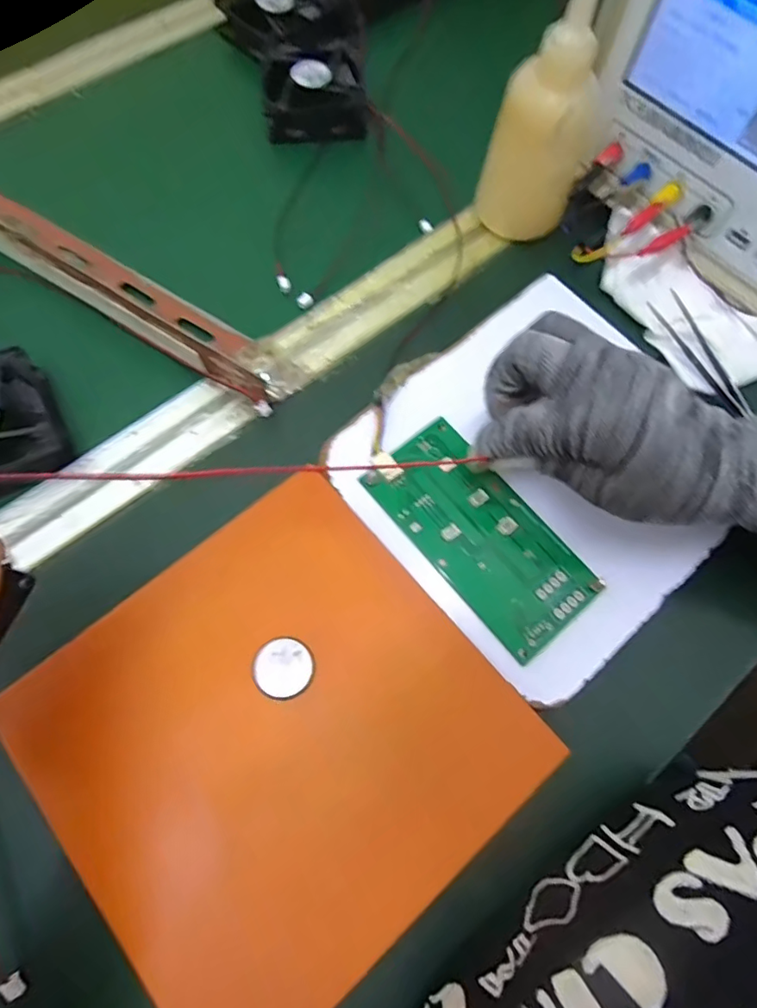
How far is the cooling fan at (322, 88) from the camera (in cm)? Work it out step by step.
Edge pixels: (263, 95), (366, 95)
Actual size ≈ 8.2 cm
Size in the image = 366 - 263 = 103 px
Focal length ≈ 540 px
Distance = focal length · actual size / size in the image = 540 · 8.2 / 103 = 43.0 cm
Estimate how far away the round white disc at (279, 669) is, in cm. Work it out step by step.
Edge pixels: (283, 637), (283, 701)
Actual size ≈ 3.2 cm
Size in the image = 701 - 637 = 64 px
Distance = focal length · actual size / size in the image = 540 · 3.2 / 64 = 27.0 cm
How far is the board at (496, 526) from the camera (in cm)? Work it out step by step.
Edge pixels: (402, 445), (565, 628)
Actual size ≈ 13.6 cm
Size in the image = √((565 - 402)² + (628 - 445)²) = 245 px
Distance = focal length · actual size / size in the image = 540 · 13.6 / 245 = 30.0 cm
